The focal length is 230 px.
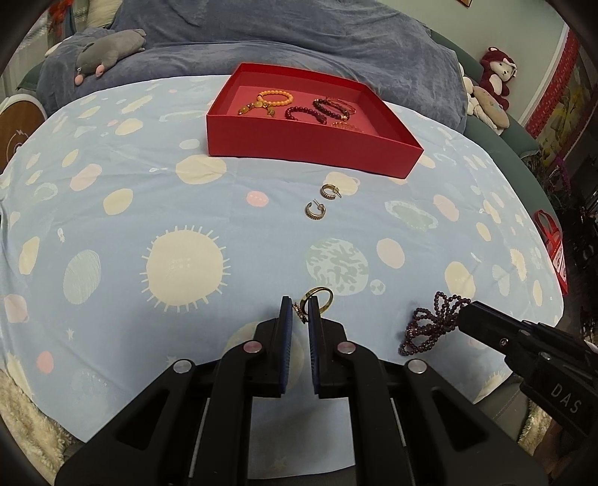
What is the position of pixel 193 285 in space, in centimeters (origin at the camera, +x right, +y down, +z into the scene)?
(-7.3, 2.9, 14.5)

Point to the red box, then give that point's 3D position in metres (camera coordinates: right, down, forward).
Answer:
(314,149), at (0.015, -0.097, 0.224)

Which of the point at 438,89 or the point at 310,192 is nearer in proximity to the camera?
the point at 310,192

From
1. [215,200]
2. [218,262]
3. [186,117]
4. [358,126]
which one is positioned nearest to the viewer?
[218,262]

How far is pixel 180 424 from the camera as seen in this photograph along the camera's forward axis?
0.141 ft

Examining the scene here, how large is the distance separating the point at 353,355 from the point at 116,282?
165 millimetres

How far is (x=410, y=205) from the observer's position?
0.793ft

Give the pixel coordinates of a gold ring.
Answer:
(320, 298)

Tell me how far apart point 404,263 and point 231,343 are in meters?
0.16

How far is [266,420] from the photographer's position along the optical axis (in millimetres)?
107

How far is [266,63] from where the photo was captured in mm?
671

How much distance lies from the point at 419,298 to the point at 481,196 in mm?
299

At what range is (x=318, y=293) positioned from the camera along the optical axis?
0.16 meters

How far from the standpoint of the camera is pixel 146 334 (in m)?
0.12

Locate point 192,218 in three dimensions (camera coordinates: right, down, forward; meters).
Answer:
(-0.087, -0.020, 0.174)

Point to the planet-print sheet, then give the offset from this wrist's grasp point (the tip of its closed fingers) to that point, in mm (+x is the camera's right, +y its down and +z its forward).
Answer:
[149, 209], offset (-131, -64, 38)

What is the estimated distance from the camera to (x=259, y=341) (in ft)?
0.28

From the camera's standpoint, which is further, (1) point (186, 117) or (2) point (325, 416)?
(1) point (186, 117)

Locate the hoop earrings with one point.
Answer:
(316, 211)

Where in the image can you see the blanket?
[299,33]

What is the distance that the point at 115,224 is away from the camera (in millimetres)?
153

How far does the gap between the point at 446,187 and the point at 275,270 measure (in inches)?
11.52
